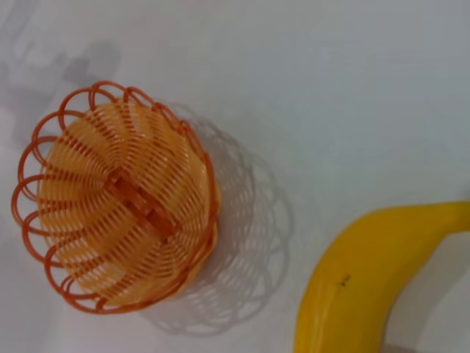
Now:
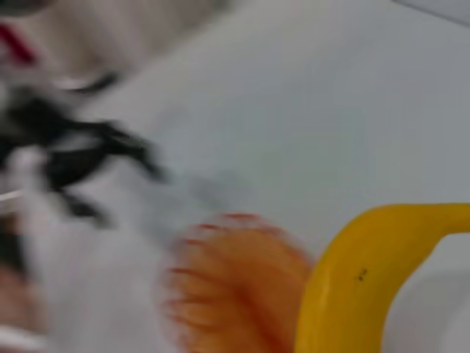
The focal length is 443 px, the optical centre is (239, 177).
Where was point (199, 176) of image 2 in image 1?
[70, 64]
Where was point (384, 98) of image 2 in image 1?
out of view
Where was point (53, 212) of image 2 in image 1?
out of view
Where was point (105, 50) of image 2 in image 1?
out of view
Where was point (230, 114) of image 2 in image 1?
out of view
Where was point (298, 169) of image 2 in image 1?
[179, 18]
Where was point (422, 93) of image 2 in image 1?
out of view
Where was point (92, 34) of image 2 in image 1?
out of view
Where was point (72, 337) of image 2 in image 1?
out of view
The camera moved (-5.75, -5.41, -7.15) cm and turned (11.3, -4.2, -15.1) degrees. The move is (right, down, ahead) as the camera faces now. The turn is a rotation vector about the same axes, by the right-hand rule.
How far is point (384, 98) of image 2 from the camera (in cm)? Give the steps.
Same point in image 1: out of view, so can't triangulate
Depth by eye ~ 48.7 cm
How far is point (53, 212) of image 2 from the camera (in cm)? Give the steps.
Same point in image 1: out of view, so can't triangulate
Depth by eye ~ 58.3 cm
